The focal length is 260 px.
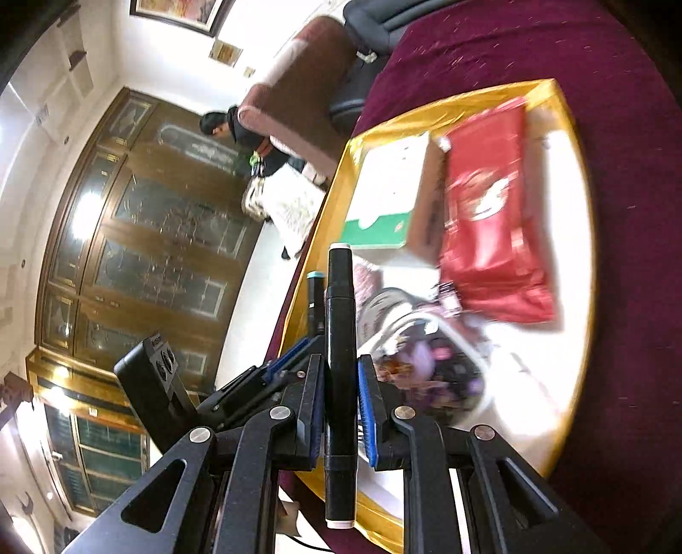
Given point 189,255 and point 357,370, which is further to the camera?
point 189,255

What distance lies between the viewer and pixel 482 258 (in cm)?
13.0

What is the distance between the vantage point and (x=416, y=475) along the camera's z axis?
0.168 ft

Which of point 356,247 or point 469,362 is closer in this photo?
point 469,362

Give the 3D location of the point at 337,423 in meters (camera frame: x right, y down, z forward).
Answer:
(0.000, 0.054, 0.100)

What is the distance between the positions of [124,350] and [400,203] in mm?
3177

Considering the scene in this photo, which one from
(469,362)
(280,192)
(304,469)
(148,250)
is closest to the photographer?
(304,469)

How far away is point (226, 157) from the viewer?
8.373 ft

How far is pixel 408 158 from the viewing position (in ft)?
0.561

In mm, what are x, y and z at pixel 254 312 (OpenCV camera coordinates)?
(-760, 171, 2333)

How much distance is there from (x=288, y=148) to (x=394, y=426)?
4.654 ft

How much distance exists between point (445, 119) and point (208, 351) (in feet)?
10.183

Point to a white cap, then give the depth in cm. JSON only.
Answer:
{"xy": [340, 246], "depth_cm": 14.5}

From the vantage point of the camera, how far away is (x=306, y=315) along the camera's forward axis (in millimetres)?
243

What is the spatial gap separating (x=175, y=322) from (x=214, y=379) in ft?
2.759

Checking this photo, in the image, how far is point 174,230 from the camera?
2.350m

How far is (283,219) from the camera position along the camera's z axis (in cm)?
172.9

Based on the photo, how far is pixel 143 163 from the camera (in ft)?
6.475
